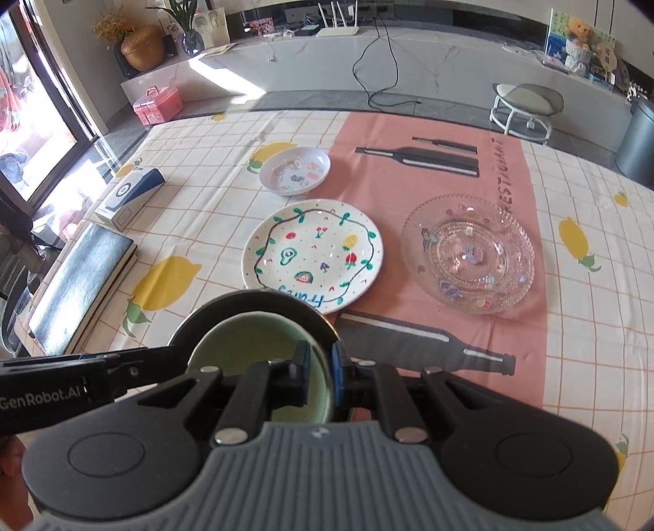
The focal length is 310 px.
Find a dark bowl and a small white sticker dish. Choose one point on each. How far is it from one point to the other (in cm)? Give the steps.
Dark bowl: at (254, 298), depth ≈ 17.1 cm
Small white sticker dish: at (294, 168), depth ≈ 40.1 cm
Difference in the image plane ≈ 16.0 cm
Depth difference = 40.1 − 17.1 = 23.0 cm
Straight-line distance = √(difference in the image plane² + depth difference²) = √(16.0² + 23.0²) = 28.0 cm
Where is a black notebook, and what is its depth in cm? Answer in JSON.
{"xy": [82, 282], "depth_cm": 32.9}
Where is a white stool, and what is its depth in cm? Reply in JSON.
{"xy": [525, 106], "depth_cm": 82.5}
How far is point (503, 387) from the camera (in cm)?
22.0
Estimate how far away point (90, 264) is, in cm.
34.3
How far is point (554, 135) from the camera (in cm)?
98.0
